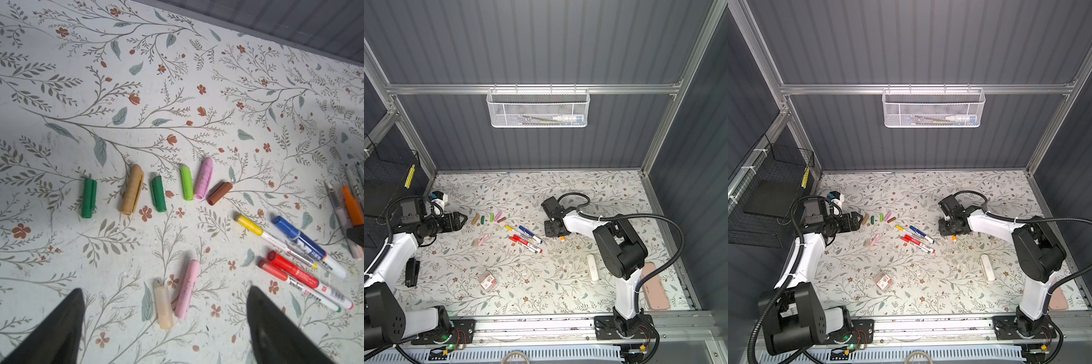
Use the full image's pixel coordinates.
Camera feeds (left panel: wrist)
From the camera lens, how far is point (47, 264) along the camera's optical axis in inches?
7.51

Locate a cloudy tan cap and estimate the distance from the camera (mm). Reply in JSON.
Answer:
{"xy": [163, 307], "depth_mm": 215}

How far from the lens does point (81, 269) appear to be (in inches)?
7.94

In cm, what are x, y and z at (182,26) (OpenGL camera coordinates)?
(0.0, 25.6, -36.1)

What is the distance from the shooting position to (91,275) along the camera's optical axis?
20.4cm

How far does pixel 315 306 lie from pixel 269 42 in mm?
463

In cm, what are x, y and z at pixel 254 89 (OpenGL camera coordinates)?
(13.1, 15.8, -38.8)

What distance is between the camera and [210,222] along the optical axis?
27.7cm

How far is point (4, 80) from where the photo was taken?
22.0 cm

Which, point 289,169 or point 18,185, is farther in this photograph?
point 289,169

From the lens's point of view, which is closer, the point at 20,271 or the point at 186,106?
the point at 20,271

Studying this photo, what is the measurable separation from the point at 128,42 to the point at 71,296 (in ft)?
1.091

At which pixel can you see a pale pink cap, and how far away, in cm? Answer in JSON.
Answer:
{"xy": [187, 288], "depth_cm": 22.6}

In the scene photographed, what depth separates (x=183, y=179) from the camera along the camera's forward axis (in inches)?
10.66

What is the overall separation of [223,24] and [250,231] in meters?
0.378

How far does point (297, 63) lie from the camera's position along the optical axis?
1.537 ft

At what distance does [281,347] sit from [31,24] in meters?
0.381

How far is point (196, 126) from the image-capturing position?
0.312 m

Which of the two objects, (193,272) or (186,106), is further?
(186,106)
